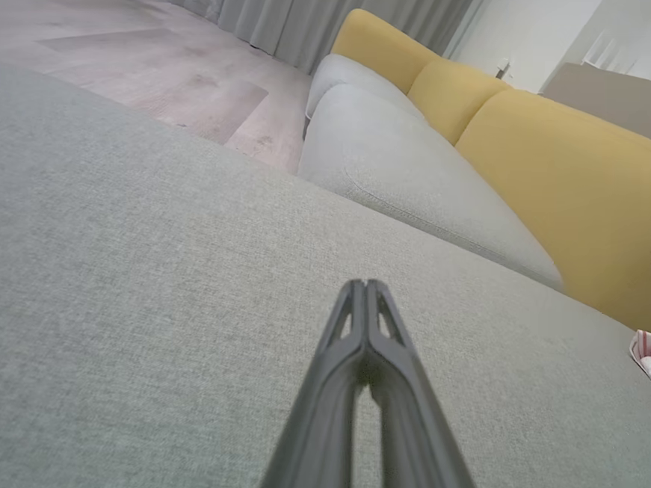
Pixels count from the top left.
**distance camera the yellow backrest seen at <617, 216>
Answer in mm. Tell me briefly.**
About 722mm from the camera.

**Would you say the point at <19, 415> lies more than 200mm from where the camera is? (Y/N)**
N

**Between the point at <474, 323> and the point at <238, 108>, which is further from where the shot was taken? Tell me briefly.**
The point at <238, 108>.

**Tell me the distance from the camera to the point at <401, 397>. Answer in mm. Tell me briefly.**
Looks like 66mm.

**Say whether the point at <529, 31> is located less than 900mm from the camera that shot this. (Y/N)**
N

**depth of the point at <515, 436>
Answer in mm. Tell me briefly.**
Its depth is about 211mm.

